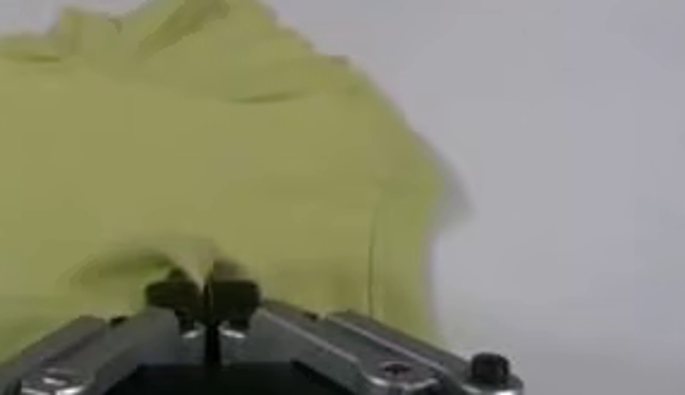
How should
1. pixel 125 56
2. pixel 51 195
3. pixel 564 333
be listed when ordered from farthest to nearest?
pixel 125 56
pixel 51 195
pixel 564 333

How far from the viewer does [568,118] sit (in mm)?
423

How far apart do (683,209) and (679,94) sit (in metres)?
0.096

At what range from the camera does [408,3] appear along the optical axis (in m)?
0.522

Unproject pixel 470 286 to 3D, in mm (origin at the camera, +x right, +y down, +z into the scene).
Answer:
(47, 33, 328)

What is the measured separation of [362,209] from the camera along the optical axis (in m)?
0.359

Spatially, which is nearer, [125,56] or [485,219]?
[485,219]

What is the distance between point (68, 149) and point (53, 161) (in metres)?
0.012

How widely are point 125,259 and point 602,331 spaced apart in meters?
0.182

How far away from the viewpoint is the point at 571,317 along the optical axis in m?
0.318

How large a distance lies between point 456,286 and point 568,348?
45 mm

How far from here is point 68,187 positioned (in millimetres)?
364

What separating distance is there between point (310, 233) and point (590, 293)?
0.358ft

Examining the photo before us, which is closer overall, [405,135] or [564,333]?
[564,333]

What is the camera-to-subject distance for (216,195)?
1.193 feet

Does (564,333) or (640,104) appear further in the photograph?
(640,104)

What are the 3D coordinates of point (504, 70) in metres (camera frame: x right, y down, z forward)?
(0.086, -0.071, 0.458)

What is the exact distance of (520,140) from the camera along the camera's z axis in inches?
16.03

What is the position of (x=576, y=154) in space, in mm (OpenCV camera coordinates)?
(106, -21, 400)

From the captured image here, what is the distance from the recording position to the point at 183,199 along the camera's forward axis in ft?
1.185

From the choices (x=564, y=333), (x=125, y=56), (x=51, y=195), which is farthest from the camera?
(x=125, y=56)

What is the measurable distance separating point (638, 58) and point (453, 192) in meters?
0.165

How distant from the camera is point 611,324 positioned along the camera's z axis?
1.038ft
